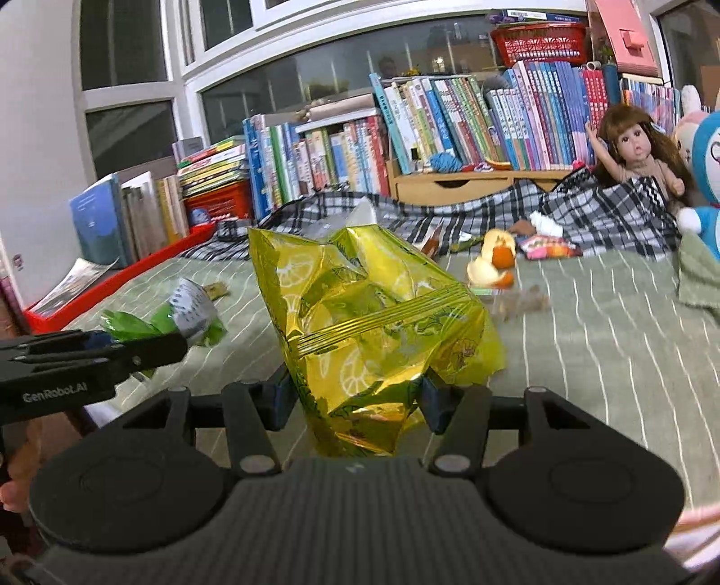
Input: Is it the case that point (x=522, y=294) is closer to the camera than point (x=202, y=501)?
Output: No
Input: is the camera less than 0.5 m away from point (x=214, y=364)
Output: Yes
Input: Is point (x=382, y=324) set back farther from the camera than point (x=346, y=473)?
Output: Yes
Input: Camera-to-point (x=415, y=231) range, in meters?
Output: 0.57
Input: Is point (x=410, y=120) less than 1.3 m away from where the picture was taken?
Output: Yes
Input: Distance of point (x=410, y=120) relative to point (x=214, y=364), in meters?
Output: 0.62
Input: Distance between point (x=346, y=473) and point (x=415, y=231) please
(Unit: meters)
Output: 0.54
